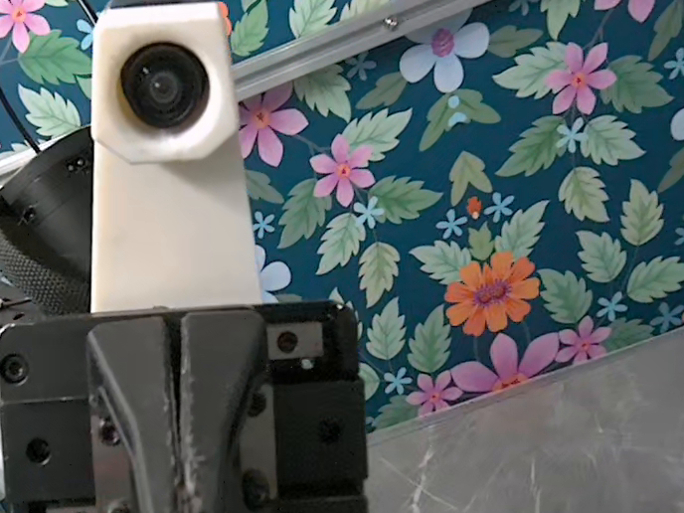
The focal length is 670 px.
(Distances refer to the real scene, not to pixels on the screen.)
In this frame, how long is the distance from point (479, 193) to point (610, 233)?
0.514 ft

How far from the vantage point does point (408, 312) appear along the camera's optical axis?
80.6cm

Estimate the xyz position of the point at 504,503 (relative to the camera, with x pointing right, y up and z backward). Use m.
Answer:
(0.135, -0.208, -0.644)

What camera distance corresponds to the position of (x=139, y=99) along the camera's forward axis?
16.1cm

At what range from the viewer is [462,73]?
73.6 centimetres

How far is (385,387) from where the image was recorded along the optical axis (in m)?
0.829

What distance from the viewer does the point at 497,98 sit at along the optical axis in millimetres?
753

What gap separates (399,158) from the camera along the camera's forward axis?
2.452 feet

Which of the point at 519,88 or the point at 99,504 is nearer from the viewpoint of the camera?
the point at 99,504

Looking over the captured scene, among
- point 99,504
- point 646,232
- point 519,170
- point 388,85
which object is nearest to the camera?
point 99,504

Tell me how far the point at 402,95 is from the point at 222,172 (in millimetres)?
565

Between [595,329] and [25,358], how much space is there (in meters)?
0.794

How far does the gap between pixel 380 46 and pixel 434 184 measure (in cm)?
15.0

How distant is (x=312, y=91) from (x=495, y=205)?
0.233m

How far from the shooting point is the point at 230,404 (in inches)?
5.48

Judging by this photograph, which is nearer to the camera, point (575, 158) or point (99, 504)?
point (99, 504)

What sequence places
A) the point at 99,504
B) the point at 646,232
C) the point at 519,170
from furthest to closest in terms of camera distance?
the point at 646,232, the point at 519,170, the point at 99,504

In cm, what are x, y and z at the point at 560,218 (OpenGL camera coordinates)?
(22.1, 3.6, -81.5)

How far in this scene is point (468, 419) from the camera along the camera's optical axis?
2.477 feet

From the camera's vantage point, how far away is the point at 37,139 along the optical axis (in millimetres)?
633

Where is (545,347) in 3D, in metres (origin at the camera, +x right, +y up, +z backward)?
(0.221, -0.102, -0.862)

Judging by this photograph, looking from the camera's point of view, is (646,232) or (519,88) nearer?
(519,88)

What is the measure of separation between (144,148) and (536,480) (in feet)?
1.916
